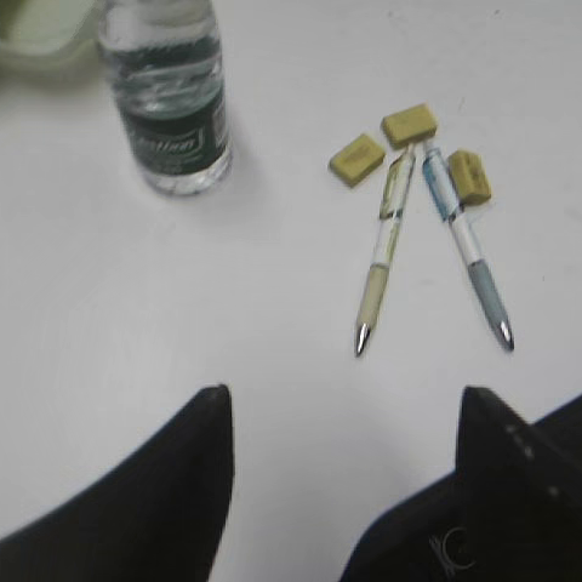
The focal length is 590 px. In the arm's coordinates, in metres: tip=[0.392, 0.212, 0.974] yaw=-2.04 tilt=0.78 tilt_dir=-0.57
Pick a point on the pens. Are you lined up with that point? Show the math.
Pens: at (382, 249)
Spot straight below the gripper: (298, 495)
Error right in the image: about 0.047 m
Error up in the image: about 0.140 m
Image right, in the arm's axes = (cos(yaw), sin(yaw)) = (cos(-2.04), sin(-2.04)) = (-0.452, -0.892)
Image up, in the arm's axes = (-sin(yaw), cos(yaw)) = (0.892, -0.452)
Move = error right * image right + error up * image up = 0.047 * (-0.452, -0.892) + 0.140 * (0.892, -0.452) = (0.104, -0.105) m
Target = tip + move = (0.392, 0.212) + (0.104, -0.105) = (0.496, 0.107) m
Distance to move = sqrt(0.104^2 + (-0.105)^2) = 0.148 m
Lined up (within 0.02 m)? 0.148 >= 0.02, so no
